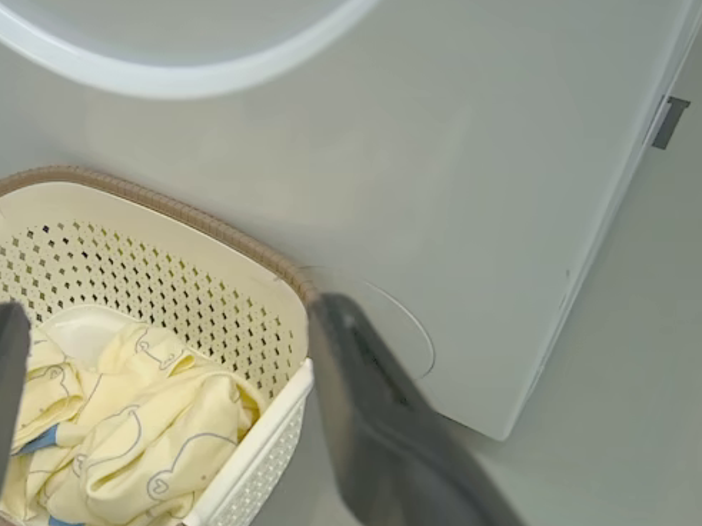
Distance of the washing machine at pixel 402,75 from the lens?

31.9 centimetres

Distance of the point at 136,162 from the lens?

46.5 centimetres

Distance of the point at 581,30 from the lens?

27.2 centimetres

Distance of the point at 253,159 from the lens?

40.5 centimetres

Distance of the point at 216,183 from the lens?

43.8 centimetres

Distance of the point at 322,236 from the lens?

42.9 centimetres

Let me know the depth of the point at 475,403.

48.1 centimetres

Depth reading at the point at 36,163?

53.2 centimetres

